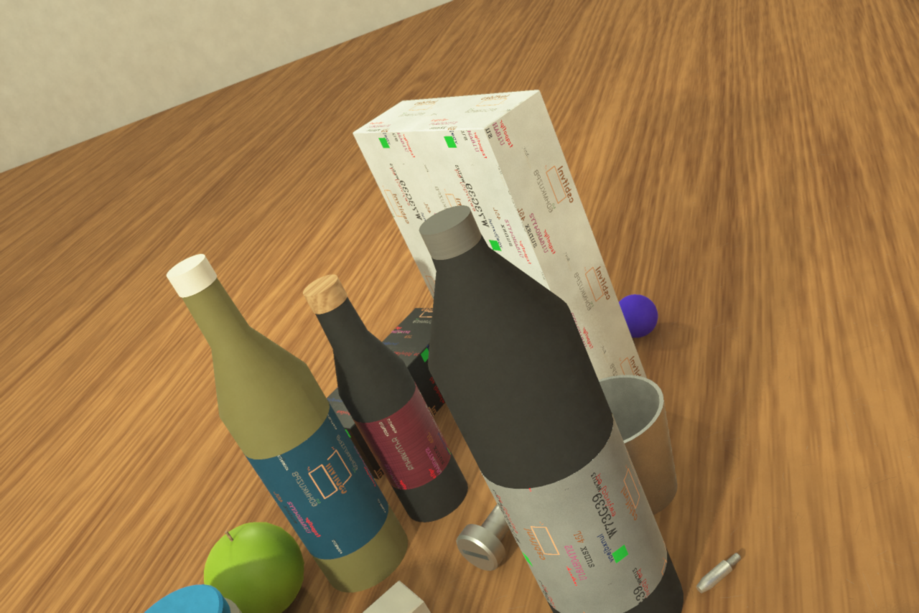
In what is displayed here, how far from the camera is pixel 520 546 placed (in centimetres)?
55.7

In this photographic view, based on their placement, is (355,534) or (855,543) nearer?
(855,543)

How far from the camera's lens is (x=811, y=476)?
63.6cm

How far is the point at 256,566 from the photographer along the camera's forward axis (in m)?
0.70

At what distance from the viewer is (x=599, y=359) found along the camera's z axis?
0.71m

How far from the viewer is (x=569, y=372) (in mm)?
483

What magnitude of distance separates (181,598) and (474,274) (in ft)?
1.17

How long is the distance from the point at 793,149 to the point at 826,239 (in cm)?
23.7

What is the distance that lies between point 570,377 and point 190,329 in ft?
3.38

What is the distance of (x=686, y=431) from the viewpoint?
0.73 m

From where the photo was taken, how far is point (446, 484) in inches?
29.61

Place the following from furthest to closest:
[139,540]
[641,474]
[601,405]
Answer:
[139,540] → [641,474] → [601,405]

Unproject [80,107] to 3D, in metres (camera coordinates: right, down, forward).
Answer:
(-1.634, -0.860, 3.790)

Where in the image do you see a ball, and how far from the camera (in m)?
(639, 314), 0.846 m

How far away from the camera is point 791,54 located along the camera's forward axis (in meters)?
1.36

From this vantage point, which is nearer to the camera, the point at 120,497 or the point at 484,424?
the point at 484,424

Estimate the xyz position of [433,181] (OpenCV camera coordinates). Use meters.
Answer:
(-0.021, -0.100, 0.700)

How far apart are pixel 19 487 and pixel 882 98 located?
1215mm
